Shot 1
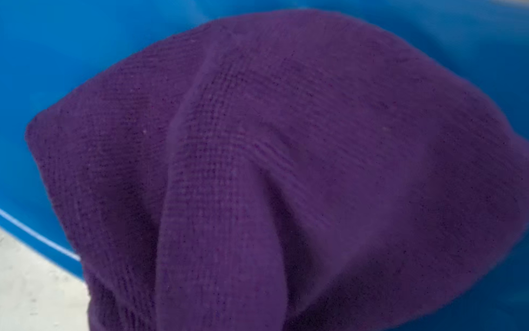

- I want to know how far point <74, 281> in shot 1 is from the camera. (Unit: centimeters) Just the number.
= 14.1
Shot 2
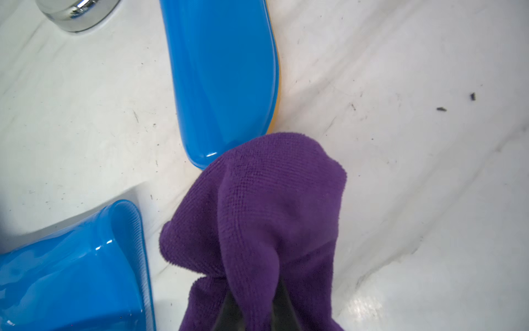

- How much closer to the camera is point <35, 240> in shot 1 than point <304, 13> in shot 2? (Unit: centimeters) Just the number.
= 3.4
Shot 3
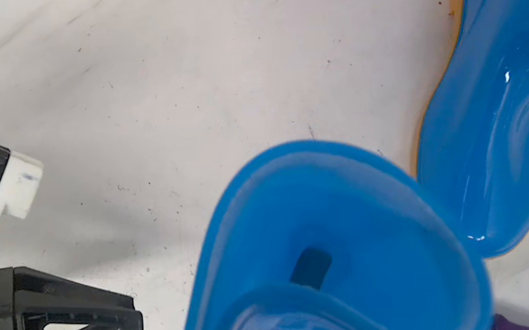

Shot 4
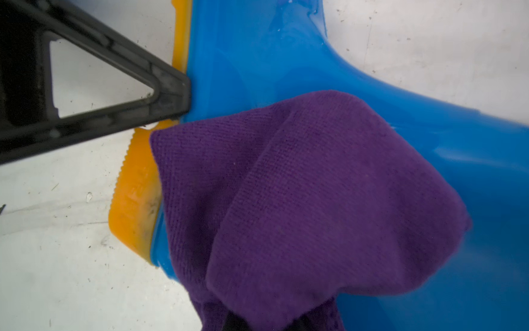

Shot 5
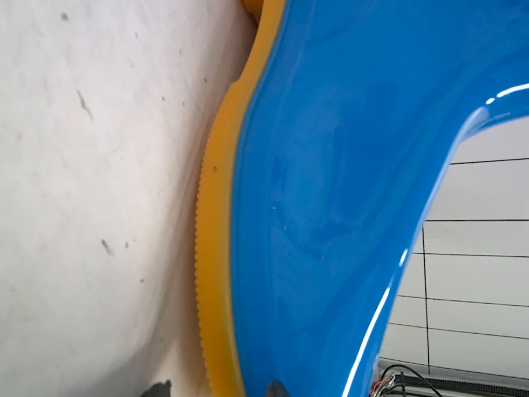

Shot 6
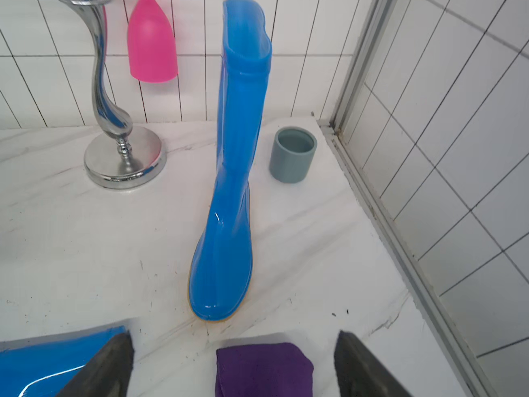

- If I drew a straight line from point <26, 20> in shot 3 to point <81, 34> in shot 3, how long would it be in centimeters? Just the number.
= 6.5
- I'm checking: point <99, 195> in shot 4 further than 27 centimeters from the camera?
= No
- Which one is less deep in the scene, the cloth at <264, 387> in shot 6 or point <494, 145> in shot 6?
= cloth at <264, 387> in shot 6
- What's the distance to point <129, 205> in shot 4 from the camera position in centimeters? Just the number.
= 9.7
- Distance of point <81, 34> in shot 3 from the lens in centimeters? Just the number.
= 41.2
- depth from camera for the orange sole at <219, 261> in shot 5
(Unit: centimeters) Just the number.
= 9.6
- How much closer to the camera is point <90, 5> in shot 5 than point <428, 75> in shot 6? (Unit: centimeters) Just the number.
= 38.9
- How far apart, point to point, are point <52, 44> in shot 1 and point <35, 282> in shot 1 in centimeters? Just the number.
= 8.8
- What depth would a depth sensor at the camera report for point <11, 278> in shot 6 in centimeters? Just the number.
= 34.1
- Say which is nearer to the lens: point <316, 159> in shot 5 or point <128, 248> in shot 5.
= point <128, 248> in shot 5
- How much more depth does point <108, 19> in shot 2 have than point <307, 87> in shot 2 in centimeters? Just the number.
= 8.0
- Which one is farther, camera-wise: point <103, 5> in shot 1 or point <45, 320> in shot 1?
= point <45, 320> in shot 1
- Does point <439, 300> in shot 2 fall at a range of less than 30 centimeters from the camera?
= Yes
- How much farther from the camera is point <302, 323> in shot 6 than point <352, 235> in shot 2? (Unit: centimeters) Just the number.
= 23.2
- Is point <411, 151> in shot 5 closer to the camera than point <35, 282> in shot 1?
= Yes
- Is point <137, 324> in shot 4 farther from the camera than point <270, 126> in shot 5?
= Yes
